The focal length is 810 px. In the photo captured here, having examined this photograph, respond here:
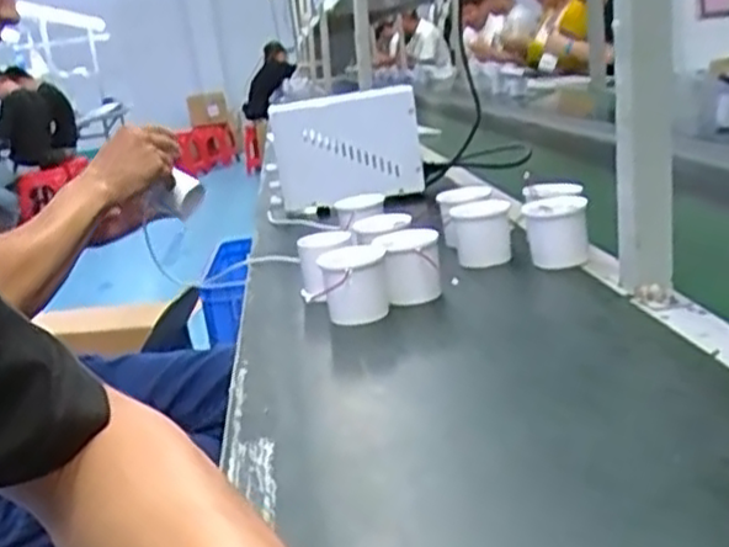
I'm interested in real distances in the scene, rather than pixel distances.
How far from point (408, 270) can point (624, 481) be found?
317 millimetres

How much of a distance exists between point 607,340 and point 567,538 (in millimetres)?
231

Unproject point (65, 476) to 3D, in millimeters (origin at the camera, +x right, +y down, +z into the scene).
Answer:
(-115, 78, 307)

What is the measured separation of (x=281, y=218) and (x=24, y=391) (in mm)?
860

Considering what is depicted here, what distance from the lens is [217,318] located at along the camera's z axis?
4.955 feet

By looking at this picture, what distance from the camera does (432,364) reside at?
558mm

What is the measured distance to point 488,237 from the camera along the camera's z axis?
2.568ft

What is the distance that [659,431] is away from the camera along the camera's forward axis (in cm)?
44.0

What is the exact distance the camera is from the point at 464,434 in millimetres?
474

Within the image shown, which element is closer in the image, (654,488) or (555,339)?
(654,488)

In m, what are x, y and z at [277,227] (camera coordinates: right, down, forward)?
(-0.120, -0.064, 1.116)

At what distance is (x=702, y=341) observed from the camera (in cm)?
54.1

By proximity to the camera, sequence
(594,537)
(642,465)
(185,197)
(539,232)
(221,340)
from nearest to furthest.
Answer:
(594,537) → (642,465) → (539,232) → (185,197) → (221,340)

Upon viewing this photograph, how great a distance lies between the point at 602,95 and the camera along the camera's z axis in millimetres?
2517

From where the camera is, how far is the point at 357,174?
1126 mm

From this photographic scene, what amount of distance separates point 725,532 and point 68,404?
0.275 metres

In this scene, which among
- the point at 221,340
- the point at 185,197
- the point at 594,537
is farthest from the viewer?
the point at 221,340

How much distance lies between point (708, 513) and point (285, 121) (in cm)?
85.4

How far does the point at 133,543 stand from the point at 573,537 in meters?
0.196

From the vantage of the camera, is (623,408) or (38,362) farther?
(623,408)

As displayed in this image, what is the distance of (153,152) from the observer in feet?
2.866

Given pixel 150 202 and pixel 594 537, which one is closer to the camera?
pixel 594 537

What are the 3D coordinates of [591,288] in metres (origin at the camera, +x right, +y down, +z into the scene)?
(0.185, 0.013, 0.672)
